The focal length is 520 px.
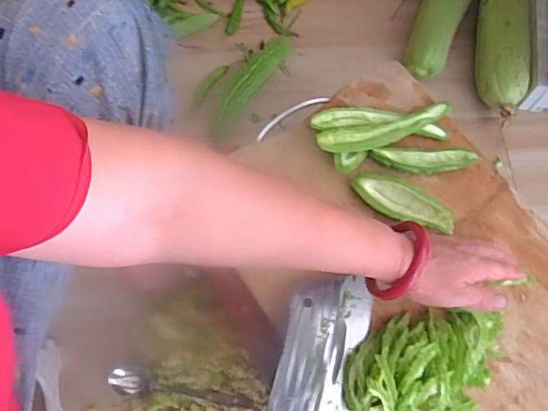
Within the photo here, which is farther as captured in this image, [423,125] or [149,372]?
[149,372]

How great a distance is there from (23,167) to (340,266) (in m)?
0.243

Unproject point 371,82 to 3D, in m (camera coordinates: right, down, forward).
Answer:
(0.113, -0.142, 0.596)

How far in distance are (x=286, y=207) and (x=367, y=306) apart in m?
0.201

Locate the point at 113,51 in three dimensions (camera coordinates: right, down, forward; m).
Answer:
(-0.121, -0.116, 0.387)

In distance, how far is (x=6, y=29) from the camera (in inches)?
14.16

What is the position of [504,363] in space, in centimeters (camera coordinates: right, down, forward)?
(21.9, 15.0, 49.0)

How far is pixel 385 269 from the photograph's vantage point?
0.418m

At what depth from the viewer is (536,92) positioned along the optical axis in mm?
815

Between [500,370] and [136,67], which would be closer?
[136,67]

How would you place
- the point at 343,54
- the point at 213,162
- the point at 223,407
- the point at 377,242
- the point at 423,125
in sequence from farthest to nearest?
the point at 343,54, the point at 223,407, the point at 423,125, the point at 377,242, the point at 213,162

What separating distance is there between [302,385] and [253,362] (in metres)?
0.228

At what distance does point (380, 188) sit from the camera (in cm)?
53.8

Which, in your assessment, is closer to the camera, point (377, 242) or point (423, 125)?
point (377, 242)

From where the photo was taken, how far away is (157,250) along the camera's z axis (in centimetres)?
33.5

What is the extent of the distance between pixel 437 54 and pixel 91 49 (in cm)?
61.4

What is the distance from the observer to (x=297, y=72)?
0.884m

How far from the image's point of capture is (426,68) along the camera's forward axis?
83.5 centimetres

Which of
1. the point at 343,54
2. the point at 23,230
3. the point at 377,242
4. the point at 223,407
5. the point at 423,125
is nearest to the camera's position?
the point at 23,230

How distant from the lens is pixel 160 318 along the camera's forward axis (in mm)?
716

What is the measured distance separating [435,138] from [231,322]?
357 millimetres

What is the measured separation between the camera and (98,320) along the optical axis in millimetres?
725

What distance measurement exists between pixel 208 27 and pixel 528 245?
2.077ft
